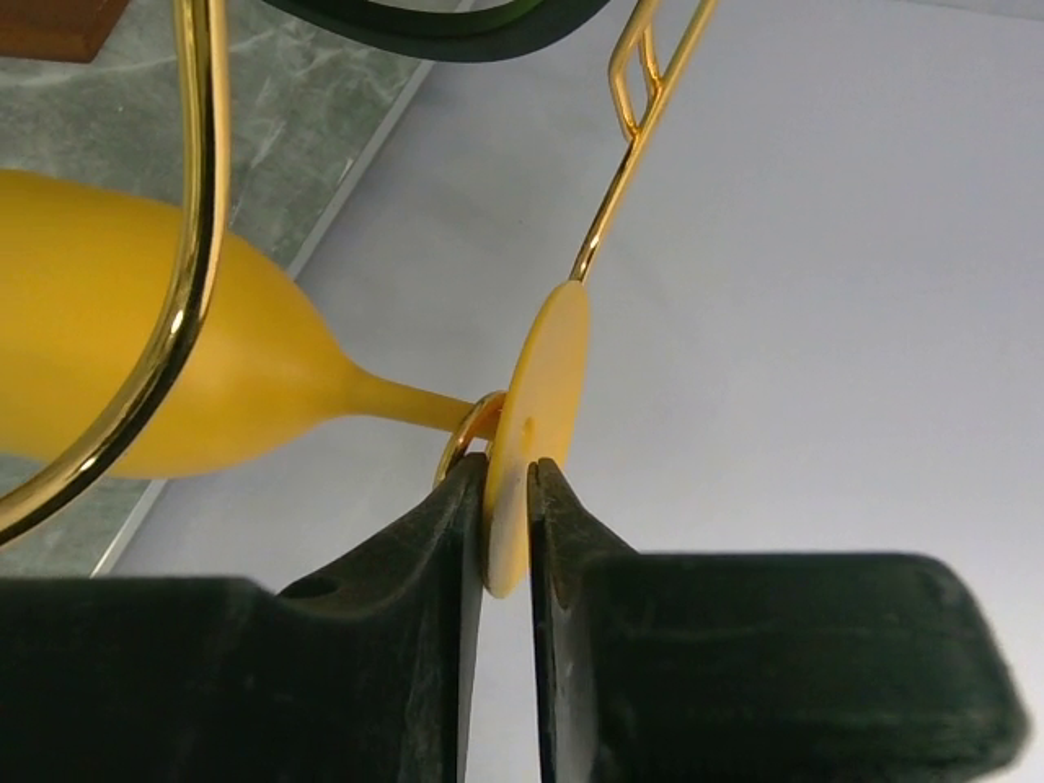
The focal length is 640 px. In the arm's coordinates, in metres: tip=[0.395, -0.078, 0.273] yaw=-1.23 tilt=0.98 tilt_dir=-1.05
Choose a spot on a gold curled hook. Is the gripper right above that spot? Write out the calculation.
Gold curled hook: pixel (201, 36)
Going straight down, the gripper lands at: (438, 416)
Gap right in the image ≈ -0.044 m
Gap up in the image ≈ 0.097 m
Image right, in the arm's axes = (cos(yaw), sin(yaw)) = (cos(-1.23), sin(-1.23)) = (0.334, -0.942)
Image up, in the arm's axes = (-sin(yaw), cos(yaw)) = (0.942, 0.334)
Move = gap right × image right + gap up × image up = -0.044 × (0.334, -0.942) + 0.097 × (0.942, 0.334) = (0.077, 0.074) m
Goal = tip + move = (0.395, -0.078) + (0.077, 0.074) = (0.472, -0.004) m
Length of the move = √(0.077² + 0.074²) = 0.107 m
Lined up (within 0.02 m)? 0.107 ≥ 0.02, so no
